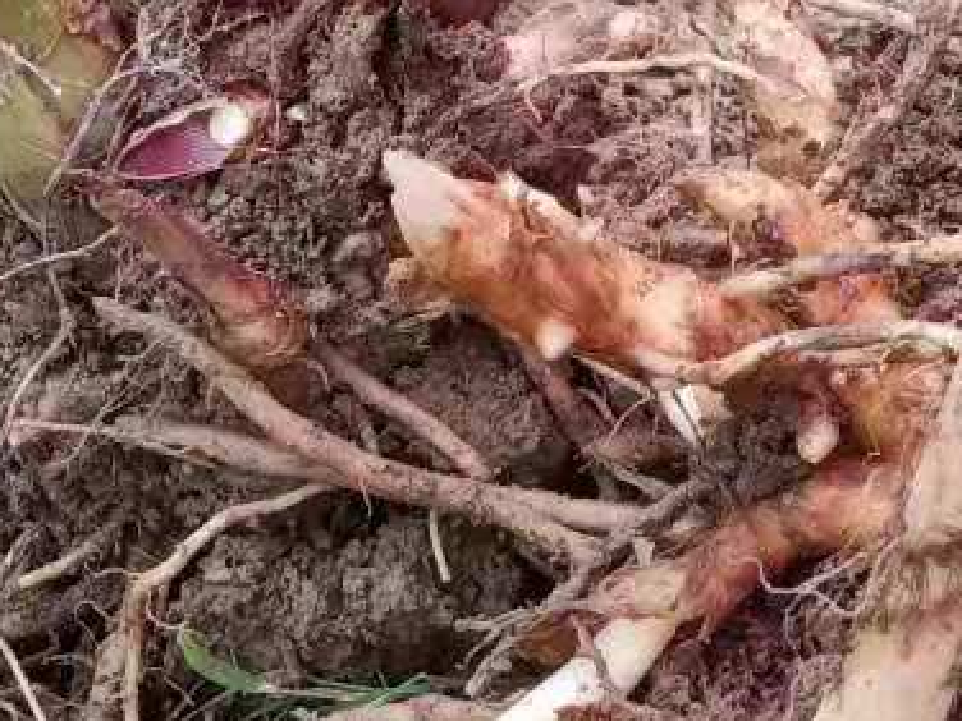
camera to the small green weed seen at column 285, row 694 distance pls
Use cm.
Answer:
62.7cm
